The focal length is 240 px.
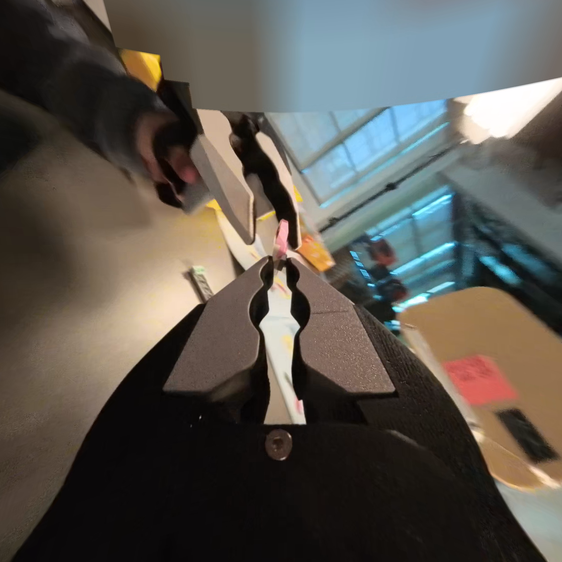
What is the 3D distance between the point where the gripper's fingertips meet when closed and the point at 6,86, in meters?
0.235

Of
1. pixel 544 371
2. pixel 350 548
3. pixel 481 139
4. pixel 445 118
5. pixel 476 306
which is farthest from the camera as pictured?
pixel 445 118

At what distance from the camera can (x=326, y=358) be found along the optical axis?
0.074m

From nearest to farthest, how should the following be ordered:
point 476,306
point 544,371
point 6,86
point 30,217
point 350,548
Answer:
1. point 350,548
2. point 30,217
3. point 6,86
4. point 544,371
5. point 476,306

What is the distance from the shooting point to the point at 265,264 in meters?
0.124

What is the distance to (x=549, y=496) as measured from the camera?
2.468 metres

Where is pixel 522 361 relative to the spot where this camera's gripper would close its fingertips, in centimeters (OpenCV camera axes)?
(43.2, 15.7, 26.9)

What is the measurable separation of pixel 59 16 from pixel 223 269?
0.243 metres

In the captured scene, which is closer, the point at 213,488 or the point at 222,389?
the point at 213,488

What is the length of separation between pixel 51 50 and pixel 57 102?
32 mm

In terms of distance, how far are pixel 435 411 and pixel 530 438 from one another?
487 millimetres

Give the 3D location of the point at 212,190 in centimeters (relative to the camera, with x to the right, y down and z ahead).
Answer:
(-3.9, -5.2, 13.4)

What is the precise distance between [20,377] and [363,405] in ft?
0.463

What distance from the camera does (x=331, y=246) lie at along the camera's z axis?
405.4 centimetres

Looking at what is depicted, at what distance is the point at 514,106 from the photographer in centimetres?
85.4

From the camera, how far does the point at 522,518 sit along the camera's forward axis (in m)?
2.517

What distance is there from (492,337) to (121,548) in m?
0.618

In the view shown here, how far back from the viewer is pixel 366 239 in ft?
13.441

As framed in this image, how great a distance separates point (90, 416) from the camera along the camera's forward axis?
116mm

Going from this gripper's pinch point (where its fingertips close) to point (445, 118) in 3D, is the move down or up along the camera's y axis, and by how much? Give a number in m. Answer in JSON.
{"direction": "up", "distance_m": 2.221}

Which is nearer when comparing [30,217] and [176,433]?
[176,433]

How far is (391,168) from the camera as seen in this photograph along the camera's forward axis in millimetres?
3571

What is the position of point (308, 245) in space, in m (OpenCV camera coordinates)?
(0.081, -0.106, 0.706)

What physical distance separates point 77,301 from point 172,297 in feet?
0.225

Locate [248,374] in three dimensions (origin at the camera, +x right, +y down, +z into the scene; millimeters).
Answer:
(-9, 28, 70)

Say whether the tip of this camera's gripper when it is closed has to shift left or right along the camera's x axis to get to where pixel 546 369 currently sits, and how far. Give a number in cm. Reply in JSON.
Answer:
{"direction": "right", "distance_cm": 45.5}

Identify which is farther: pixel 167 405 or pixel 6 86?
pixel 6 86
